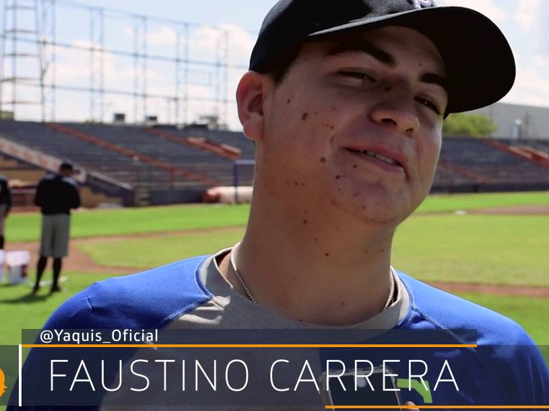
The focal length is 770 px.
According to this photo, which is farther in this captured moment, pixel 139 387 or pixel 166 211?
pixel 166 211

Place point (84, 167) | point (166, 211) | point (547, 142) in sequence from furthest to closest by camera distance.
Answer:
1. point (547, 142)
2. point (84, 167)
3. point (166, 211)

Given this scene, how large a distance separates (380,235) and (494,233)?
70.2ft

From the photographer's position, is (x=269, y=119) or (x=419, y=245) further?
(x=419, y=245)

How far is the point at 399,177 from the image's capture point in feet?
4.81

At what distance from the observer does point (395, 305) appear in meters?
1.60

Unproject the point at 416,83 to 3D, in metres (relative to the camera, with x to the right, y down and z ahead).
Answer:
(0.29, -0.25, 1.56)

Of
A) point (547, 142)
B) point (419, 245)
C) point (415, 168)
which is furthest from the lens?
point (547, 142)

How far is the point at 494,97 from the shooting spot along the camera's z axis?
1.81 m

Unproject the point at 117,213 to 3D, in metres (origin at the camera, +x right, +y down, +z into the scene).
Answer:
(-6.51, 0.34, 32.57)

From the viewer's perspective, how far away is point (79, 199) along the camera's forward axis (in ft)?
40.7

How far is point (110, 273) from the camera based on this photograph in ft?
45.4

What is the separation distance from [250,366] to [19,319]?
8.65 m

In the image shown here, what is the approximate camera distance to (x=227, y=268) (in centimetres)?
169

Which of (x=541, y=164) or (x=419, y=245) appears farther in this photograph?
(x=541, y=164)

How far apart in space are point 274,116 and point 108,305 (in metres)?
0.50

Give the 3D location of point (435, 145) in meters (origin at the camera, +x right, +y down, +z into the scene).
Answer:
(0.33, -0.12, 1.57)

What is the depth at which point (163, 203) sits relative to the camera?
3943 centimetres

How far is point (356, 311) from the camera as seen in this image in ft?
5.15

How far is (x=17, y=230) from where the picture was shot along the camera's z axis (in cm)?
2386

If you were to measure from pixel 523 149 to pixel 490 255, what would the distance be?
5371 cm

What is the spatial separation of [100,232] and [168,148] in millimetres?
27917

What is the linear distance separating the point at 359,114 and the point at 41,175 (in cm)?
3926
